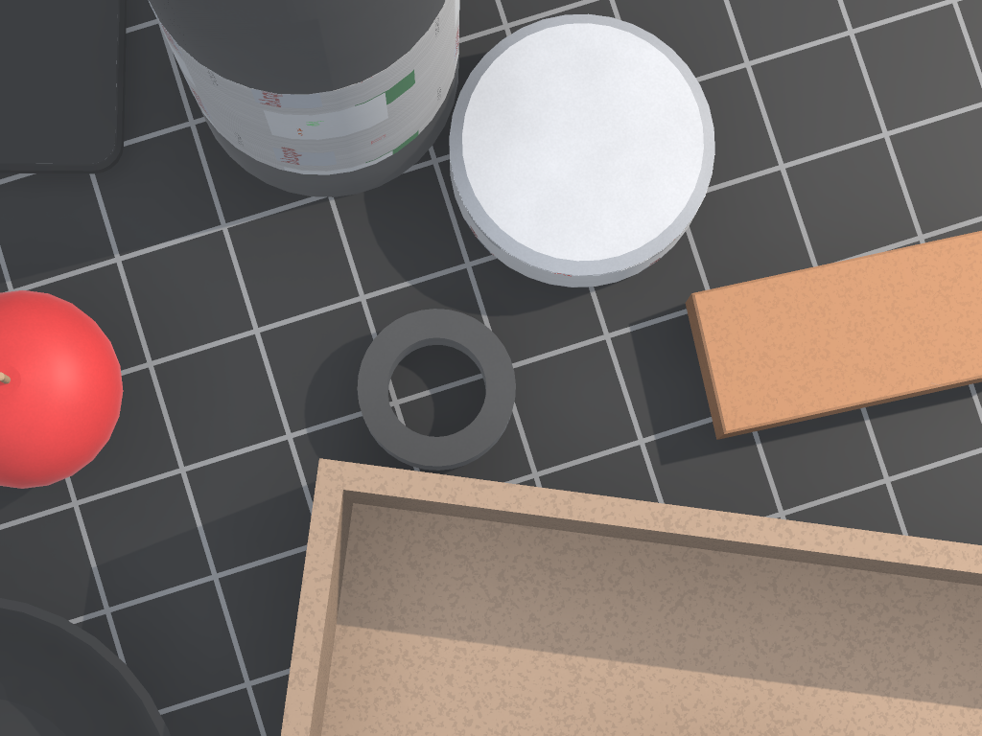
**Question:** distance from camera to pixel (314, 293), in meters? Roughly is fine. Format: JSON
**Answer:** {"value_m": 0.82}

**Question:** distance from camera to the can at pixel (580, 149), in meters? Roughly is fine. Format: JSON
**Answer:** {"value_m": 0.79}

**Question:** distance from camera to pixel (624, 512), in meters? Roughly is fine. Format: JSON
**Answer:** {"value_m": 0.74}

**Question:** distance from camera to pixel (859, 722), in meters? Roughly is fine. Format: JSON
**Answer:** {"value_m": 0.80}

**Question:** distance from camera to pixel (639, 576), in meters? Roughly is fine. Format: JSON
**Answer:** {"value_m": 0.81}

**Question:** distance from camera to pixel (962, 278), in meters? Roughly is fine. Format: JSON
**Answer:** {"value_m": 0.80}

